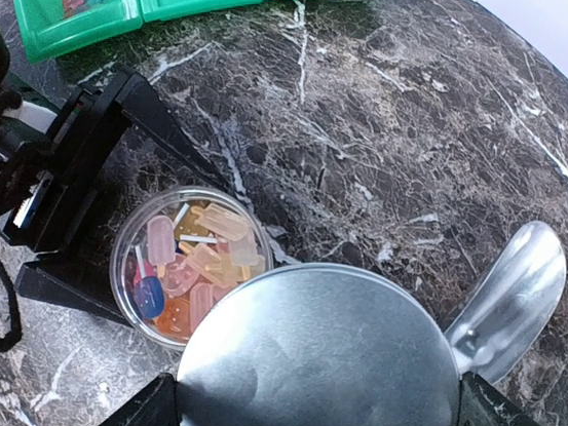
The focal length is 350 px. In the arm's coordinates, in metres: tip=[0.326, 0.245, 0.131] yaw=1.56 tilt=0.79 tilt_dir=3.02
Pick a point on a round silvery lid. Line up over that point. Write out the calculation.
Round silvery lid: at (319, 363)
Where the gripper would land: (317, 396)
Gap right in the image ≈ 0.000 m
Gap up in the image ≈ 0.011 m
Image right, in the arm's axes = (cos(yaw), sin(yaw)) = (cos(1.56), sin(1.56)) = (0.011, 1.000)
Image up, in the arm's axes = (-sin(yaw), cos(yaw)) = (-1.000, 0.011)
Move = gap right × image right + gap up × image up = 0.000 × (0.011, 1.000) + 0.011 × (-1.000, 0.011) = (-0.011, 0.000) m
Goal = tip + move = (0.326, 0.245) + (-0.011, 0.000) = (0.315, 0.245) m
Distance to move = √((-0.011)² + 0.000²) = 0.011 m
Lined up before the move (within 0.02 m)? 0.011 < 0.02, so yes
